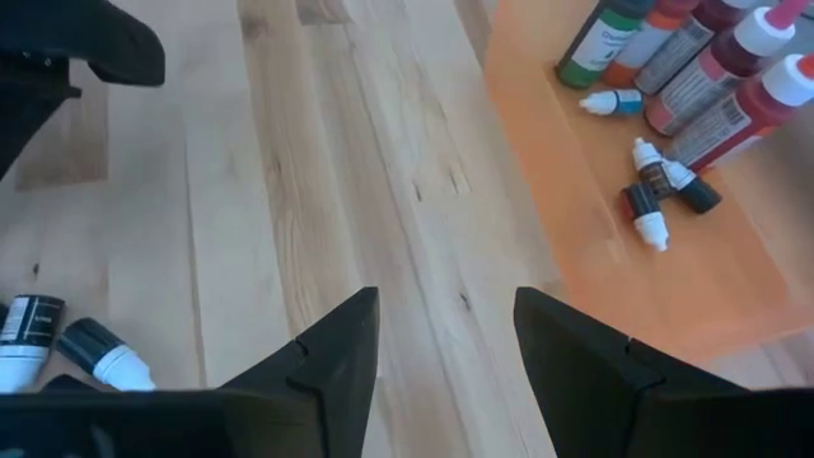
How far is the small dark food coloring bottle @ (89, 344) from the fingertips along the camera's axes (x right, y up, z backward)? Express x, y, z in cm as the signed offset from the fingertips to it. (-15.9, -3.4, -8.2)
